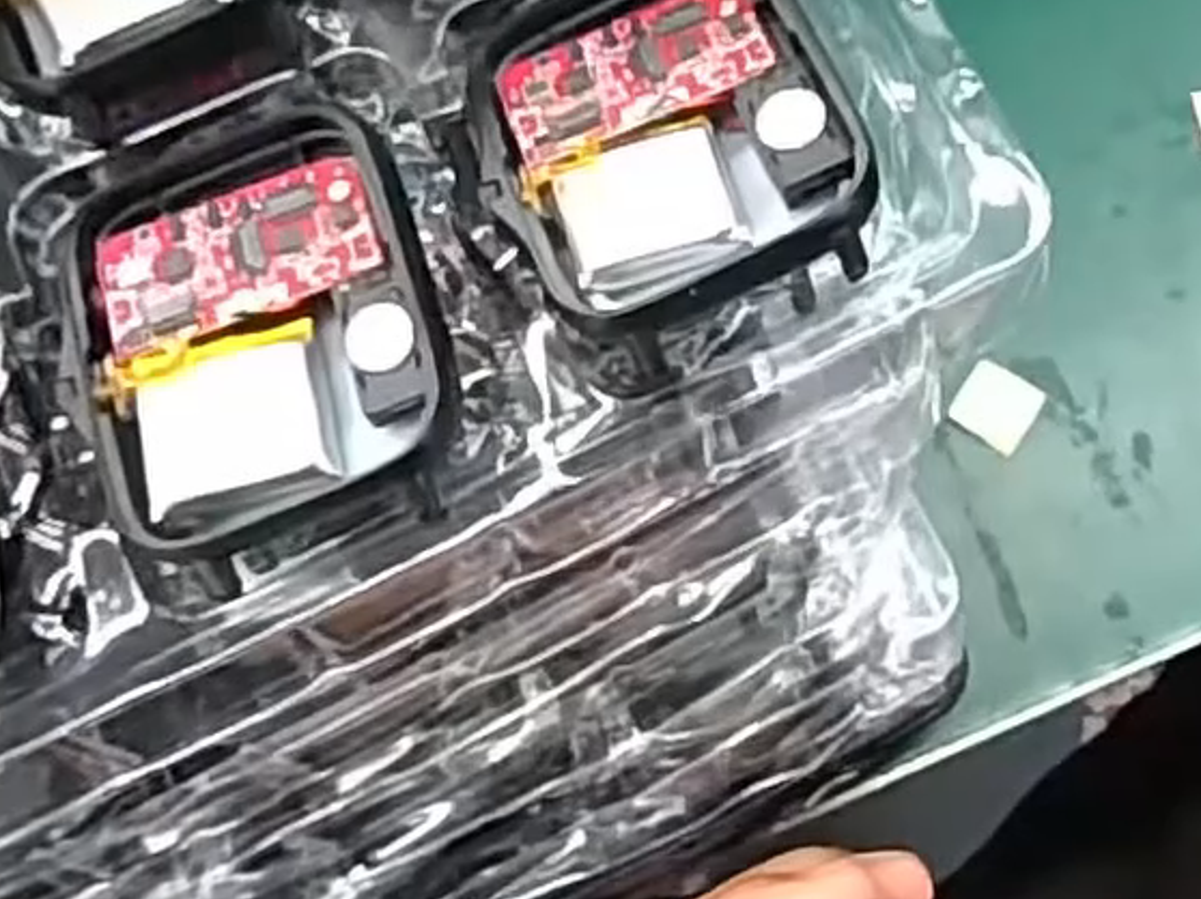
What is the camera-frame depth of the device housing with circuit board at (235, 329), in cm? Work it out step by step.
Edge pixels: (201, 133), (323, 503)
Real size parallel to the image plane ~ 4.1 cm
Size in pixels = sqrt((323 - 201)**2 + (503 - 133)**2) = 390 px
Focal length ~ 1390 px
Depth = focal length * real size / size in pixels = 1390 * 4.1 / 390 = 14.6 cm
